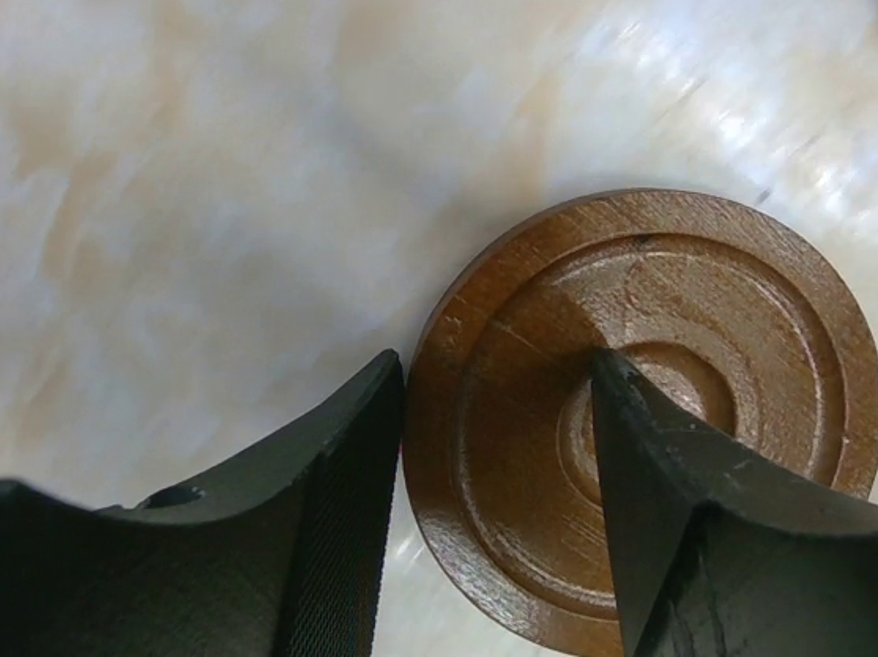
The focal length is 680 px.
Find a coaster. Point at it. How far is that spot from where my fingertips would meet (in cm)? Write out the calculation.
Where the fingertips would meet: at (496, 367), depth ≈ 14.9 cm
Coaster: at (664, 274), depth ≈ 14.5 cm
Forward = object depth − fingertip depth = 14.5 − 14.9 = -0.4 cm
Right of the fingertips ≈ 3.6 cm
Down from the fingertips ≈ -2.0 cm
Distance = √(forward² + right² + down²) = √((-0.4)² + 3.6² + (-2.0)²) = 4.1 cm
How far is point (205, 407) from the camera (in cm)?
15.2
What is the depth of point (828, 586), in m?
0.05
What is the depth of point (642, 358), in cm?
14.7
